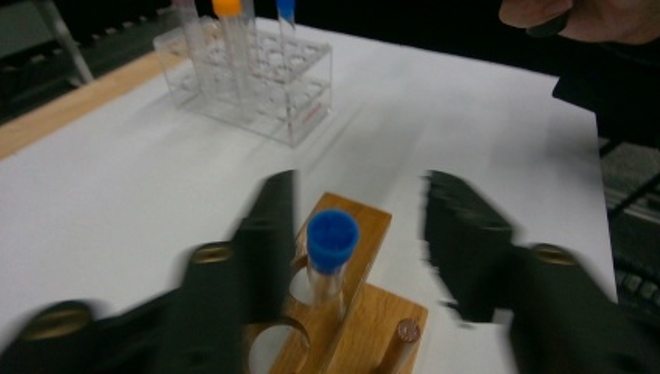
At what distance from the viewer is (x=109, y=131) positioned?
34.5 cm

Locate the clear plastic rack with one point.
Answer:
(257, 86)

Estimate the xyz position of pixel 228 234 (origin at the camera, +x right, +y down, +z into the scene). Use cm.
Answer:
(-7.7, 3.5, 25.5)

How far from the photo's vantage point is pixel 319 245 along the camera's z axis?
9.3cm

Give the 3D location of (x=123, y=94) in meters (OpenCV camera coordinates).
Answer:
(-0.268, -0.121, 0.435)

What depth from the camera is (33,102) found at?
1534 millimetres

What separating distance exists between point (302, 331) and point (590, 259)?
23.0cm

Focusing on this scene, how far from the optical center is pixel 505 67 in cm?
44.8

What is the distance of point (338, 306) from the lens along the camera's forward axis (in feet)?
0.41

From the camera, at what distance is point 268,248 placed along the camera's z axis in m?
0.07

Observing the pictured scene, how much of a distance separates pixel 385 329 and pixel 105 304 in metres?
0.18

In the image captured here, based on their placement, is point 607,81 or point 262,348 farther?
point 607,81

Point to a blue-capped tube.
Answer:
(332, 240)

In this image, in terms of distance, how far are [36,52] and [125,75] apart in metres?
1.91

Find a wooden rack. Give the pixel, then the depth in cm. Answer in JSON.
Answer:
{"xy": [366, 310], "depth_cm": 19.8}

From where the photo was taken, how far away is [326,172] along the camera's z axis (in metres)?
0.30

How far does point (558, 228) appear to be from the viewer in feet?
0.86

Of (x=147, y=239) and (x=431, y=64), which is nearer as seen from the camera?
(x=147, y=239)

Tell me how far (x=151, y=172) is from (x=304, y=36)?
0.32 metres
